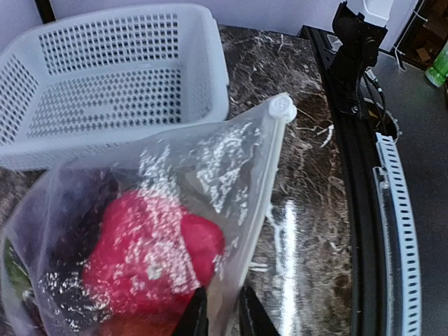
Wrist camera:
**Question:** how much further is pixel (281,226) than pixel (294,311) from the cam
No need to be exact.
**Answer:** 5 centimeters

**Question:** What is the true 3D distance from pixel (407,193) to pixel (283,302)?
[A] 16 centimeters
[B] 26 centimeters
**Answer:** B

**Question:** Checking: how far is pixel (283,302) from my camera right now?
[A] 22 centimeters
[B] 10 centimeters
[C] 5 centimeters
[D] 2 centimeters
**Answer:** A

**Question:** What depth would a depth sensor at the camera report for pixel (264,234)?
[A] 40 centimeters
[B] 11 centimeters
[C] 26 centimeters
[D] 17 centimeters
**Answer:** C

